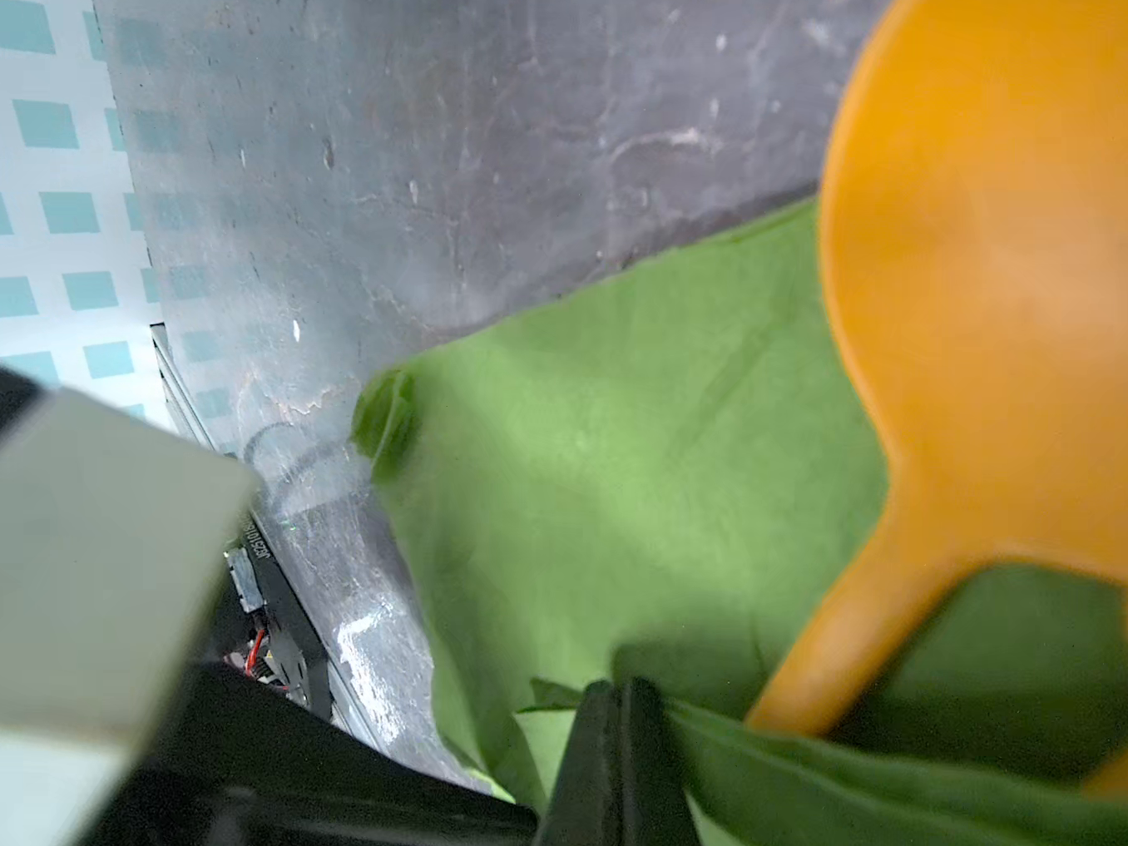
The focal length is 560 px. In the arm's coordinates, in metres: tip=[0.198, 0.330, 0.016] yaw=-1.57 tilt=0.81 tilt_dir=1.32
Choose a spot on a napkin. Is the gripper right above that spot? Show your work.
Napkin: at (615, 442)
Spot straight below the gripper: (622, 717)
Offset right in the image ≈ -0.001 m
Offset up in the image ≈ 0.046 m
Image right, in the arm's axes = (cos(yaw), sin(yaw)) = (cos(-1.57), sin(-1.57)) = (0.001, -1.000)
Image up, in the arm's axes = (-sin(yaw), cos(yaw)) = (1.000, 0.001)
Move = offset right · image right + offset up · image up = -0.001 · (0.001, -1.000) + 0.046 · (1.000, 0.001) = (0.046, 0.001) m
New position = tip + move = (0.198, 0.330) + (0.046, 0.001) = (0.244, 0.331) m
Length of the move = √(0.046² + 0.001²) = 0.046 m
Lined up (within 0.02 m)? 0.046 ≥ 0.02, so no
